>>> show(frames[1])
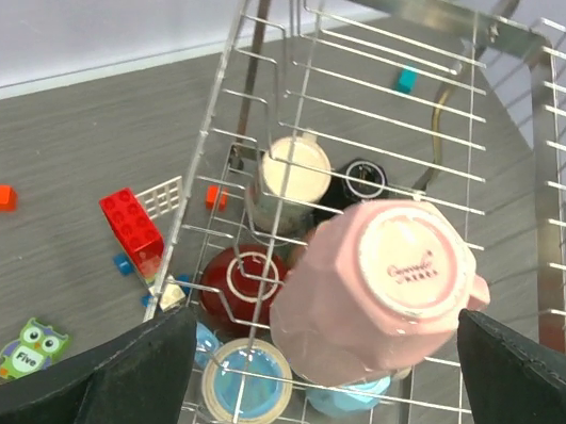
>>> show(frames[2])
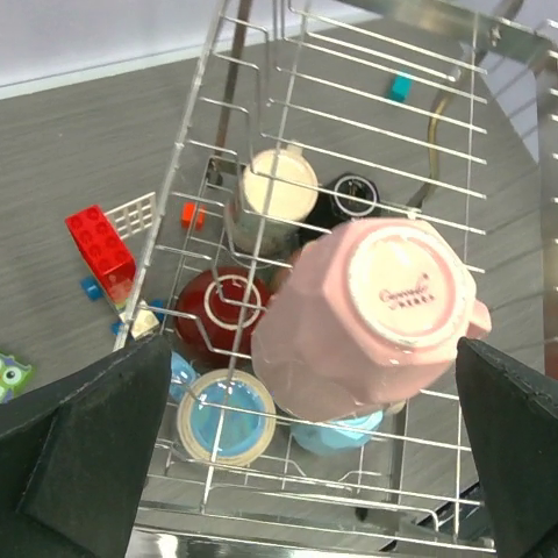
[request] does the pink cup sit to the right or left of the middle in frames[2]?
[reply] right
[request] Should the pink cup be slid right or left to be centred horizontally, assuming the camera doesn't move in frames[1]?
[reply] left
